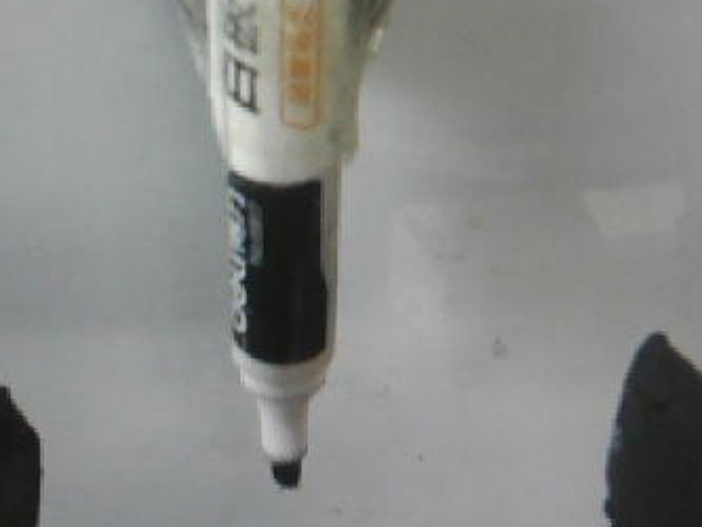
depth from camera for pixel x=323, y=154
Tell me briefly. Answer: Depth: 0.13 m.
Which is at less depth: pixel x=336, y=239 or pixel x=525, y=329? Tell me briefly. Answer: Pixel x=336, y=239.
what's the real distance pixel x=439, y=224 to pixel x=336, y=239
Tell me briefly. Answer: It comes to 0.03 m.
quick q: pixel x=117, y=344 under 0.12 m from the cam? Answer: Nope
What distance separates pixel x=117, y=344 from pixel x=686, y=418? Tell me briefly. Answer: Roughly 0.11 m.
